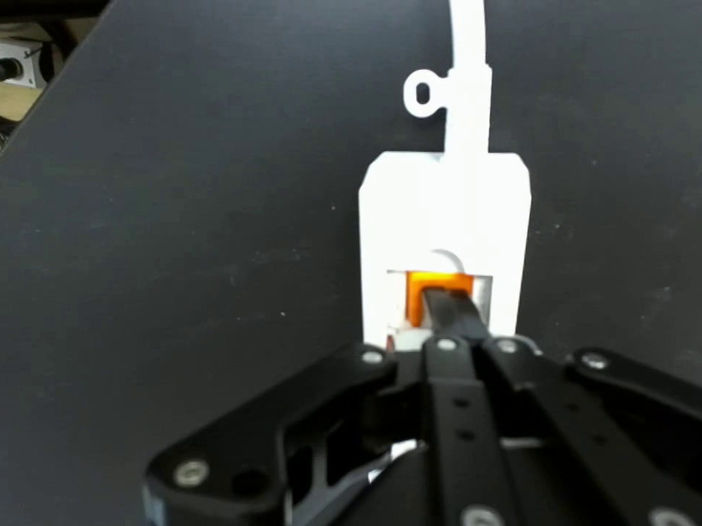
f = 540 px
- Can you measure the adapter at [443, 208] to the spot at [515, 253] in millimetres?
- approx 25 millimeters
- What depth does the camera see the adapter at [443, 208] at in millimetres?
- I'd say 158 millimeters.
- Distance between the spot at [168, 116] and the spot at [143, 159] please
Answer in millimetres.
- Straight line: 22 millimeters.
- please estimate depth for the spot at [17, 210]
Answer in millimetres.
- Depth: 239 millimeters.
